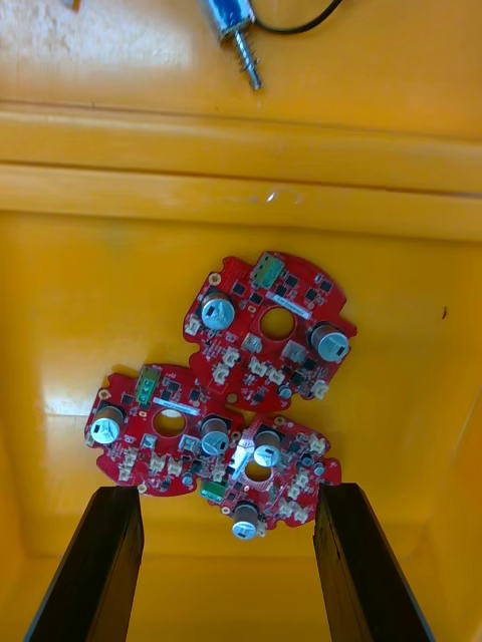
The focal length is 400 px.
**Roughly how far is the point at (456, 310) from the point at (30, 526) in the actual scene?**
approx. 12.8 inches

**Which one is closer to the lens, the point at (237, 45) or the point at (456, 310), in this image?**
the point at (237, 45)

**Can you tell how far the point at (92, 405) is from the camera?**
approx. 9.6 inches

